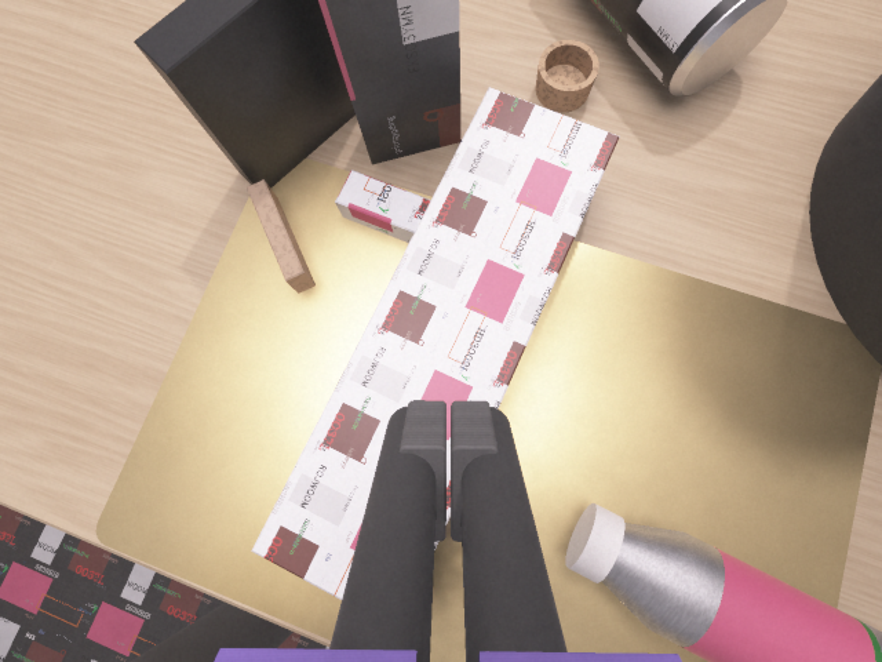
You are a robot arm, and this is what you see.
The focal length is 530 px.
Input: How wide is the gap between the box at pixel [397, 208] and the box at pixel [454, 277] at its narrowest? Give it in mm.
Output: Around 3 mm
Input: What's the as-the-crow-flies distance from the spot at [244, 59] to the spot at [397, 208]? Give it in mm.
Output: Around 94 mm
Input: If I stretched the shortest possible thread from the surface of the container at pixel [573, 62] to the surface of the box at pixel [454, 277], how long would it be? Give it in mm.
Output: Around 36 mm
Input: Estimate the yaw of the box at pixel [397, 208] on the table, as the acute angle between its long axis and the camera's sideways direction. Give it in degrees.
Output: Around 24 deg
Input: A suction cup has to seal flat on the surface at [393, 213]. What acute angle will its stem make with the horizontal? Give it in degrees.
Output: Around 90 deg
